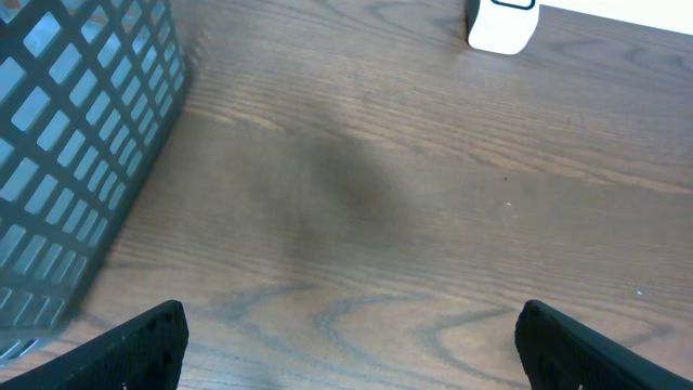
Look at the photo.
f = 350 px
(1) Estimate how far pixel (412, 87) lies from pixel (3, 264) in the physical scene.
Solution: I'd say 17.8 in.
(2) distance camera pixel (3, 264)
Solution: Somewhere near 8.4 in.
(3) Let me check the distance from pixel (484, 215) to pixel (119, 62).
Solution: Roughly 15.7 in.
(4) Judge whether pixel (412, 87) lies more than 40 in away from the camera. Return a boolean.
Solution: False
